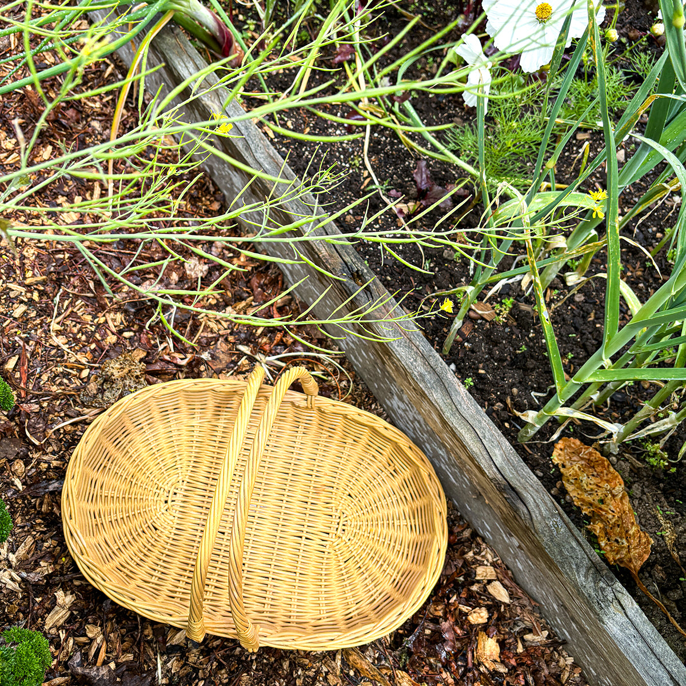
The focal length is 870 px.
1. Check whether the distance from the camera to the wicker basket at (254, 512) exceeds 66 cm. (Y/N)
Y
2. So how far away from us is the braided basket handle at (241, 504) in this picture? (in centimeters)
85.7
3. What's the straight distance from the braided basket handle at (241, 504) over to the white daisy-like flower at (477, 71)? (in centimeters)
48.6
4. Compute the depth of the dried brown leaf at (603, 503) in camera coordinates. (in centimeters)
95.0
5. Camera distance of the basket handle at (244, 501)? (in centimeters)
85.9
